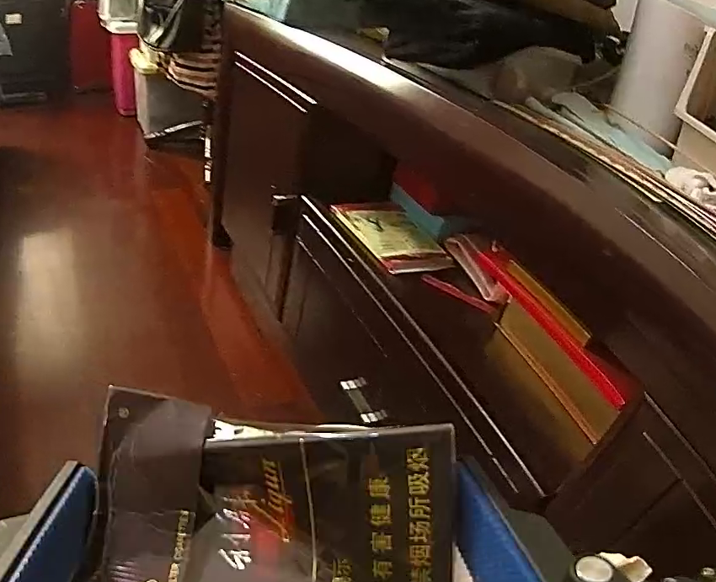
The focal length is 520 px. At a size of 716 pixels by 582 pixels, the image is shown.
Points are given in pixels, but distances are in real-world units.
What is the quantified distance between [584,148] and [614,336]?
7.85 inches

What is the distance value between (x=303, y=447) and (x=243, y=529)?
2.1cm

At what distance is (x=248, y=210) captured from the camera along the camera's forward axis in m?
1.082

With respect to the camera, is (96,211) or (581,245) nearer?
(581,245)

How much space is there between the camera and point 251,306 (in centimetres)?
116.6

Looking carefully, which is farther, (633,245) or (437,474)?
(633,245)

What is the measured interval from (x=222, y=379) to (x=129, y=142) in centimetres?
126.3

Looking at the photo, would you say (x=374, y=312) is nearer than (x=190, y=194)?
Yes

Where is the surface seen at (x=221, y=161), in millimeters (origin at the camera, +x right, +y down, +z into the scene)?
(-318, -315, 1185)

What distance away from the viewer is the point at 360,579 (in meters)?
0.092

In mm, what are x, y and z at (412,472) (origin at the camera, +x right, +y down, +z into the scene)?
(12, 36, 101)

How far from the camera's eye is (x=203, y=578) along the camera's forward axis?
0.088 meters

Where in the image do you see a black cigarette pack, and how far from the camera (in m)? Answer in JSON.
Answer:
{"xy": [296, 525], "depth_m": 0.097}

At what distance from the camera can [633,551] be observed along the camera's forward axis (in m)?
0.364

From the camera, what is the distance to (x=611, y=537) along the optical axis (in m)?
0.384

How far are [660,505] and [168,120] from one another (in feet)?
6.182

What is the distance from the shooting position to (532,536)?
80 mm

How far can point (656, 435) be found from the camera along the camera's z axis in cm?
34.9
